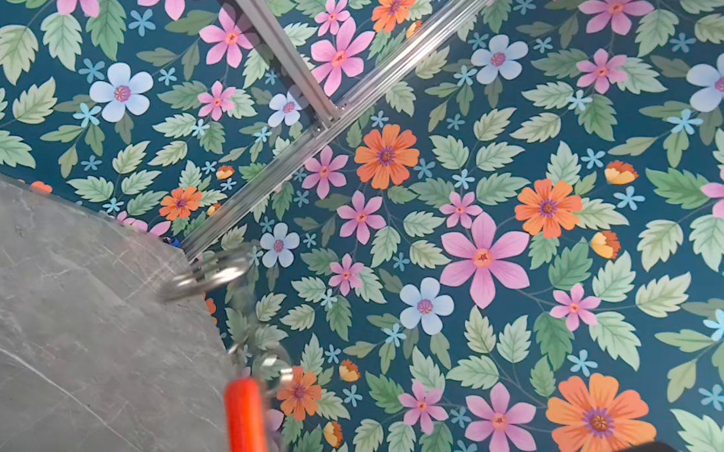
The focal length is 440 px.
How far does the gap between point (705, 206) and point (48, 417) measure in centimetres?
84.5

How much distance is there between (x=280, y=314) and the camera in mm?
831

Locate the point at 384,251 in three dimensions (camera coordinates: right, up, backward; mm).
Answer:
(31, -45, -808)

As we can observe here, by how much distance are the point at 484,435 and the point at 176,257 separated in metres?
0.61

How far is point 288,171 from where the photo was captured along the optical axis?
2.931ft

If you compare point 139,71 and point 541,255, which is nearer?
point 139,71

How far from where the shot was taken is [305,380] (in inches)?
30.95

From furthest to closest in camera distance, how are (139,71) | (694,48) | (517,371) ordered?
(694,48) → (517,371) → (139,71)

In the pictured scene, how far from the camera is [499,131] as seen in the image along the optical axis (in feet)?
2.64

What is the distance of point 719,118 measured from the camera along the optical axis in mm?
715

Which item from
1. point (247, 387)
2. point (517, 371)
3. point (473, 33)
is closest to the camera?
point (247, 387)

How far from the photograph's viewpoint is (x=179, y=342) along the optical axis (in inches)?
25.57

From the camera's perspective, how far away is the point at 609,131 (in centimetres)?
75.4

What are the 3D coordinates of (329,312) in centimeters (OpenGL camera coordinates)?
(-6.8, -15.0, -80.7)

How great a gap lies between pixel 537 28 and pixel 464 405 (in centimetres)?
60.3

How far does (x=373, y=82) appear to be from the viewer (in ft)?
2.87

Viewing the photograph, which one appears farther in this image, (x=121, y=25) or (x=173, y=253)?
(x=173, y=253)

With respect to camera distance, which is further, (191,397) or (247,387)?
(191,397)

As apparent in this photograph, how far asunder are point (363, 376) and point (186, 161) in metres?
0.47

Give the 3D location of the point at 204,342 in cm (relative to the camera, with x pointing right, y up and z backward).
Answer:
(-27.6, -18.9, -71.8)

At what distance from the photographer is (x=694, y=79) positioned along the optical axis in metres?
0.74

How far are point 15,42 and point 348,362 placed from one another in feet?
2.14

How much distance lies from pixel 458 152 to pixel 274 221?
36.8 centimetres
